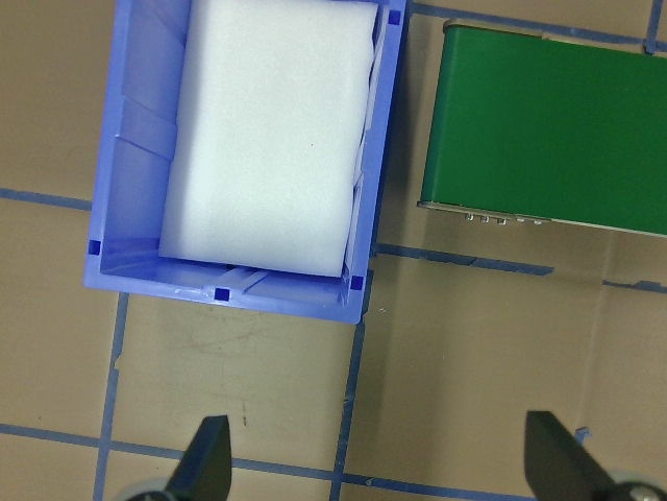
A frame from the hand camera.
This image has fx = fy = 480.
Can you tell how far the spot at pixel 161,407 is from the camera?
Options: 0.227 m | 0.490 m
0.490 m
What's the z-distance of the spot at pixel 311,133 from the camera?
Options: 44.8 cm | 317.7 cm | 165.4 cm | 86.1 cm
44.8 cm
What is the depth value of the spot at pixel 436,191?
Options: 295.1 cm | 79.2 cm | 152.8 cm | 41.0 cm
41.0 cm
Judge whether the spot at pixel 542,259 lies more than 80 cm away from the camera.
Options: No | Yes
No
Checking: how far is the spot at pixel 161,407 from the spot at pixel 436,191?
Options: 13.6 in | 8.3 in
13.6 in
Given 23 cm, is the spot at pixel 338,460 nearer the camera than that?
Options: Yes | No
No
